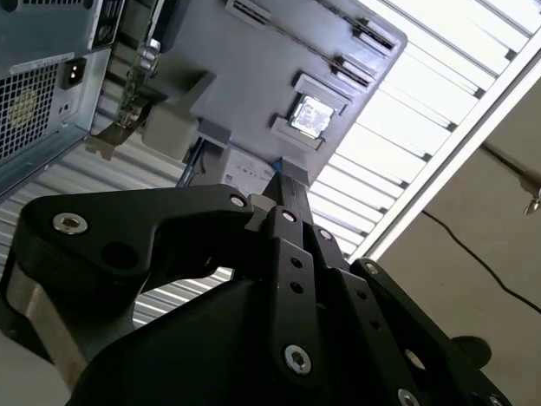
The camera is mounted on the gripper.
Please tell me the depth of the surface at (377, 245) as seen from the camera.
Judging by eye, the surface at (377, 245) is 0.441 metres from the camera.
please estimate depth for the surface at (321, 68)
Seen from the camera, the surface at (321, 68) lies at a depth of 0.323 metres.
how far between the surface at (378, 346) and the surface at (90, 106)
In the real scene, the surface at (378, 346) and the surface at (90, 106) are separated by 0.362 metres, point to point.
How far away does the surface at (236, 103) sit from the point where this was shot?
The distance from the camera to the surface at (236, 103) is 0.341 metres.
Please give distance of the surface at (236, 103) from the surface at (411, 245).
The distance from the surface at (236, 103) to the surface at (411, 245) is 1.271 metres.
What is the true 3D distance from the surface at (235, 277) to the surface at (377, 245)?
As the crow flies, the surface at (235, 277) to the surface at (377, 245) is 0.365 metres.
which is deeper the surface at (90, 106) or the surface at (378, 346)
Comparing how far the surface at (90, 106) and the surface at (378, 346) are from the camera, the farther is the surface at (90, 106).
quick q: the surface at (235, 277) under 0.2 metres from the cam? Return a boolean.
true
